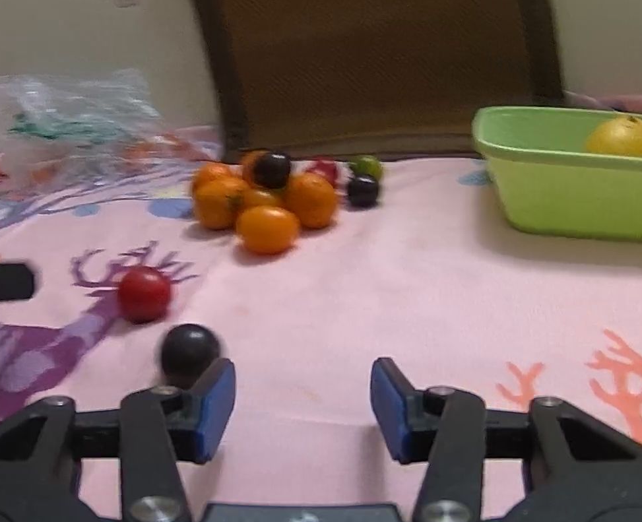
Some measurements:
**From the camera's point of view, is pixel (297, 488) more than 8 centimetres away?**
yes

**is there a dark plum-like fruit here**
yes

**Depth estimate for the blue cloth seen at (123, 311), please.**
I can't find the blue cloth in this picture.

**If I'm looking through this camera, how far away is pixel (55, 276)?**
29.5 centimetres

